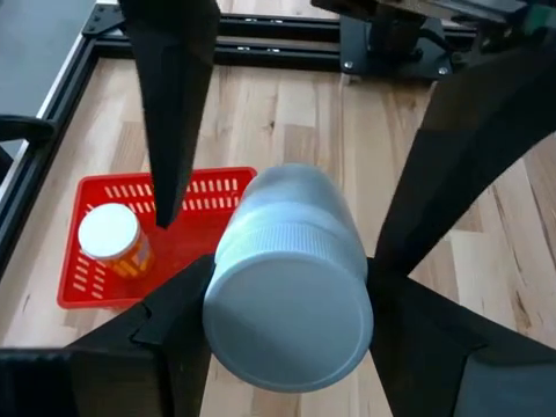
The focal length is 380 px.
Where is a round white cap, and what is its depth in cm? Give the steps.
Location: (110, 226)
Opposite edges: (80, 244), (136, 216)
Apparent span = sqrt((136 - 80)^2 + (244 - 216)^2) = 63 px
Physical span ≈ 4.5 cm
Depth = focal length * physical span / apparent span = 380 * 4.5 / 63 = 27.1 cm
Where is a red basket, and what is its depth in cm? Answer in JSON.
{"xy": [92, 287], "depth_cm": 30.5}
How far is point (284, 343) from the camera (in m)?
0.078
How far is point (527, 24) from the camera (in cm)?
8.8
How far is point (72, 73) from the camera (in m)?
0.436
